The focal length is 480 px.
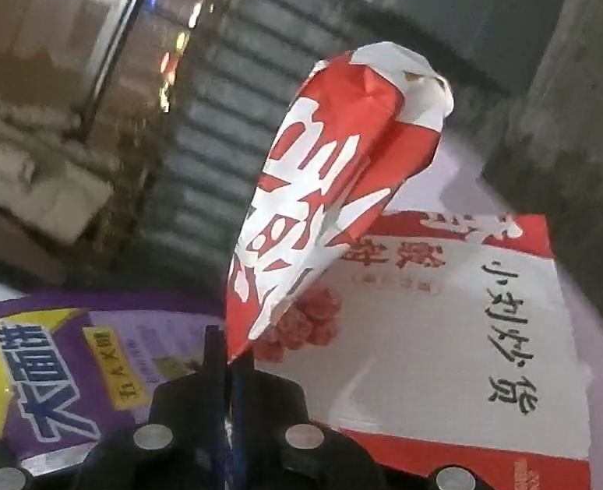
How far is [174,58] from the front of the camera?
2.064 m

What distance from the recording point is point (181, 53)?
2061 millimetres

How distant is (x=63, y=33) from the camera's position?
1.895 m

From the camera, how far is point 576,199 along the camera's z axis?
799 mm

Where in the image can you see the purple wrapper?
(58,368)

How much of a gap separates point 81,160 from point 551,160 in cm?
171.4

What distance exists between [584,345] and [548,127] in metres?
0.801

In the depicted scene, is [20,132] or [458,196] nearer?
[458,196]

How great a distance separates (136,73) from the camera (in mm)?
2060

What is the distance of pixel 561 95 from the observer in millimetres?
897

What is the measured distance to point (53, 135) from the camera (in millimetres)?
1851

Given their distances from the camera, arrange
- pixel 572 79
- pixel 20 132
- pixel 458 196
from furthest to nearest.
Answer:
pixel 20 132 → pixel 572 79 → pixel 458 196

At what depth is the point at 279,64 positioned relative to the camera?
217.7 cm

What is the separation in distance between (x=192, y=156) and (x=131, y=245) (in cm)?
62.8

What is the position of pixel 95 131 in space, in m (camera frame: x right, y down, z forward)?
(-0.993, -0.556, 2.159)

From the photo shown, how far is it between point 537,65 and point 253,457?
41.81 inches

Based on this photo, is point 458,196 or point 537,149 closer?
point 458,196

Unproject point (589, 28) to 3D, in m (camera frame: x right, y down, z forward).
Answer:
(0.651, -0.454, 0.847)
